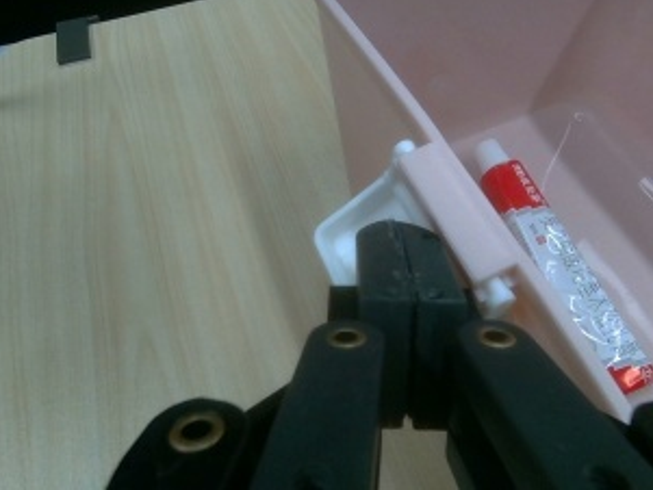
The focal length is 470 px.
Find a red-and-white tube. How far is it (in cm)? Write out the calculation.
Position in the image: (562, 267)
Edge pixels: (481, 146), (645, 384)
Span in the image = sqrt((645 - 481)^2 + (384 - 146)^2) = 289 px
Actual span ≈ 12.7 cm
Distance = focal length * actual span / span in the image = 470 * 12.7 / 289 = 20.7 cm
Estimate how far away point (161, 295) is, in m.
0.217
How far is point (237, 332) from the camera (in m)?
0.208
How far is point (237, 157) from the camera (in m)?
0.259
